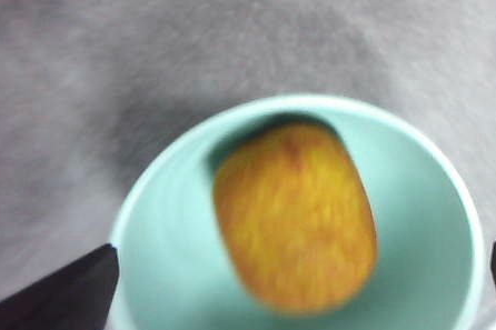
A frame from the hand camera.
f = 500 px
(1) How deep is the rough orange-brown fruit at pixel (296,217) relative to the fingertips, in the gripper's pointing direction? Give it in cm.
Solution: 4.4
